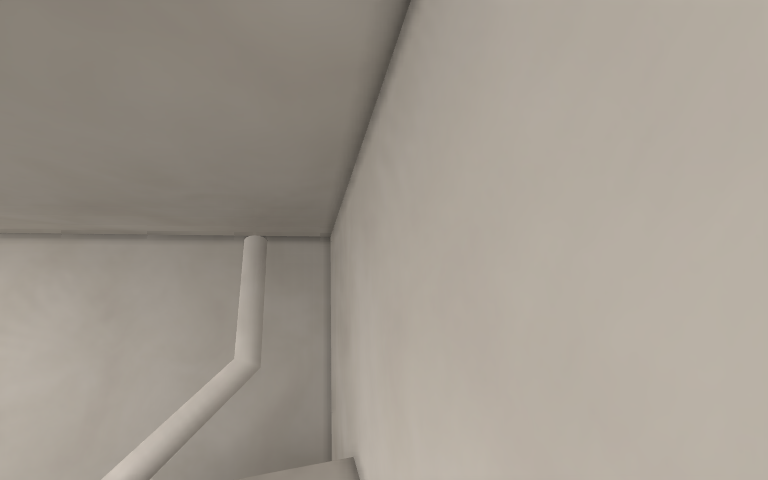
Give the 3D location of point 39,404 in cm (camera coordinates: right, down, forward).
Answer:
(-121.3, 57.9, 98.6)

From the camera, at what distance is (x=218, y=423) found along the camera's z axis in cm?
110.5

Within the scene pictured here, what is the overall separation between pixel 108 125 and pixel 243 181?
0.860 feet

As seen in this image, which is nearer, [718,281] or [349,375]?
[718,281]

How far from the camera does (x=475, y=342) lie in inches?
6.69

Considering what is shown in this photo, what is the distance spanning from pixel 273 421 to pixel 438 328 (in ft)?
4.125

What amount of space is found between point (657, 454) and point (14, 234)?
1.779 meters

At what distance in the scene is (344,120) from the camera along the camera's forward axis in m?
0.476

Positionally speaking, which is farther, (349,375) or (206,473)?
(206,473)

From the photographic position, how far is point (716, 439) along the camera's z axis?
69mm

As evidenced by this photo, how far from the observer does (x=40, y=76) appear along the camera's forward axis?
359mm

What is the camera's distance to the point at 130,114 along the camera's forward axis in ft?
1.435

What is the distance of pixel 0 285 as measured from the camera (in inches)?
40.29

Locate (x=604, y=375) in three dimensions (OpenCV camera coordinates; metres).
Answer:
(0.075, 0.046, 0.096)

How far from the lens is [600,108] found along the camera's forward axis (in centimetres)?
9.8

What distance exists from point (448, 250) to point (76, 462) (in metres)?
1.568

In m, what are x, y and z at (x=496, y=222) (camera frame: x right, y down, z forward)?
(0.061, -0.009, 0.152)

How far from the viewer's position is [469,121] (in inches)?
7.03

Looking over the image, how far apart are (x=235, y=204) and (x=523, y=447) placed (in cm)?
91.9

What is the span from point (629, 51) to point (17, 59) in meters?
0.590

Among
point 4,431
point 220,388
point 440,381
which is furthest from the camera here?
point 4,431

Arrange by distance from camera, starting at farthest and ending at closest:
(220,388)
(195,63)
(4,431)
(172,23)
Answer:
(4,431) > (220,388) > (195,63) > (172,23)
